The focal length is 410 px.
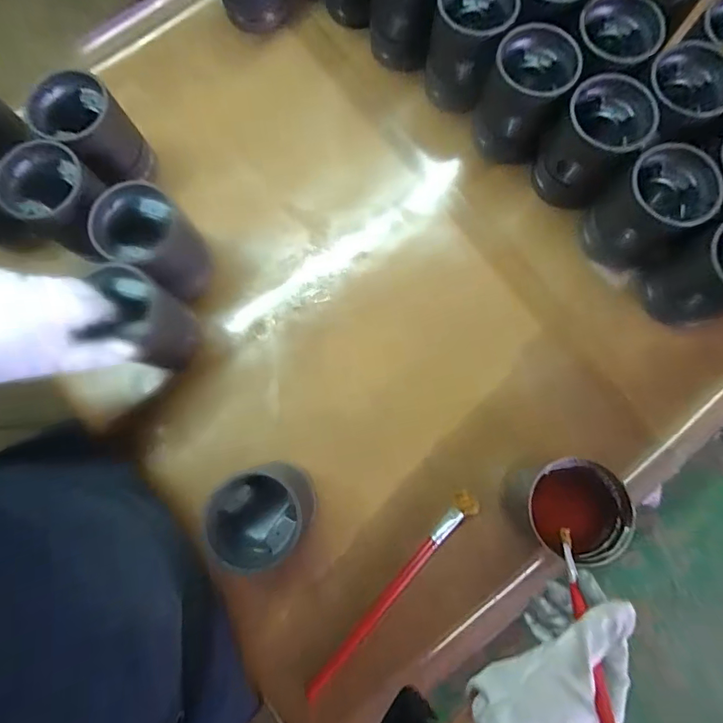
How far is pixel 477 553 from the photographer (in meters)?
0.453

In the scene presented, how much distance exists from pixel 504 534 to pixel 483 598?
70 mm

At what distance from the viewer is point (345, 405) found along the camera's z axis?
1.624 ft

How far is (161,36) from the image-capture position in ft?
1.886

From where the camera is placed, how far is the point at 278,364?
0.504 m

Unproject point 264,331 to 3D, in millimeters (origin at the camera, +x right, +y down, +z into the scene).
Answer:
(-120, -38, 506)

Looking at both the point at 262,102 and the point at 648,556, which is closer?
the point at 262,102

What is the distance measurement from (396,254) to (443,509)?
1.023 ft

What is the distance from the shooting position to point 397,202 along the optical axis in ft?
1.749

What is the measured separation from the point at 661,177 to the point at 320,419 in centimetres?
46.7

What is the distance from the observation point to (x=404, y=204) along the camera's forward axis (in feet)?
1.748

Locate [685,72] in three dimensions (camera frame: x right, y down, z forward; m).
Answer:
(0.366, -0.326, 0.460)

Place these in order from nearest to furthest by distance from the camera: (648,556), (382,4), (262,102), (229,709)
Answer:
(229,709)
(382,4)
(262,102)
(648,556)

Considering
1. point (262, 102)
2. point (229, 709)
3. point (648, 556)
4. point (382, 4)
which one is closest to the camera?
point (229, 709)

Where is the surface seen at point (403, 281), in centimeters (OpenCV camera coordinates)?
(5.2, -10.0, 50.7)

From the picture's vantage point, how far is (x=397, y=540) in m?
0.467

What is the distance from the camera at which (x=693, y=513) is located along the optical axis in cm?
128.1

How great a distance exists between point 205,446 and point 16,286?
234 mm

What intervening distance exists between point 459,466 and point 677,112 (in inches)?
17.91

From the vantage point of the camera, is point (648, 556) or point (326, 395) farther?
point (648, 556)

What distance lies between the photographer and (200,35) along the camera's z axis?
58.1cm

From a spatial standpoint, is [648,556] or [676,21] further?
[648,556]

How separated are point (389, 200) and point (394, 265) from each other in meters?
0.093
